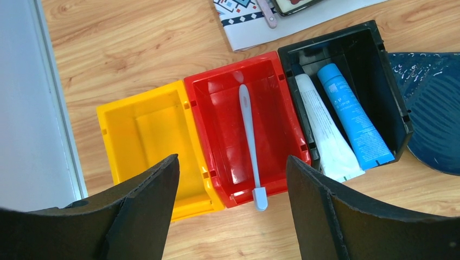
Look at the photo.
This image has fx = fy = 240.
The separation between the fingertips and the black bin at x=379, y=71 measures 238mm.
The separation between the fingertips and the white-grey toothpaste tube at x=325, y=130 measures 194mm.
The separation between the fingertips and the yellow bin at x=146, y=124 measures 263mm.
